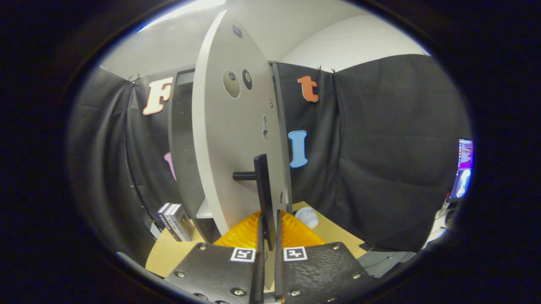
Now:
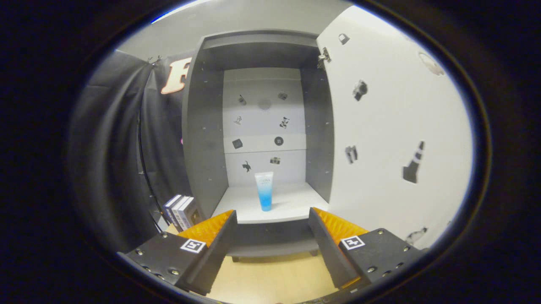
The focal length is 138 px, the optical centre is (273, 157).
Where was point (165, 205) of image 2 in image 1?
[158, 211]
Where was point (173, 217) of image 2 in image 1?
[166, 221]
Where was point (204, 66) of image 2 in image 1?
[179, 98]
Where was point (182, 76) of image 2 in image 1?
[161, 97]
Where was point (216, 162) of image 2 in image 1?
[195, 174]
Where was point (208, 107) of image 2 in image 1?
[185, 132]
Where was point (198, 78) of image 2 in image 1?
[176, 111]
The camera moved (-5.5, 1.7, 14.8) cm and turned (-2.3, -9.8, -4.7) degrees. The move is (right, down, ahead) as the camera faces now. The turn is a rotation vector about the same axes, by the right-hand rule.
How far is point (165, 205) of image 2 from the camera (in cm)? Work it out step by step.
Match in image 1: (158, 211)
Lens distortion: too large to triangulate
Depth ≈ 45.9 cm
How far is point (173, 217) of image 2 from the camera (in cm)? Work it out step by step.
Match in image 1: (166, 221)
Lens distortion: too large to triangulate
Depth ≈ 46.0 cm
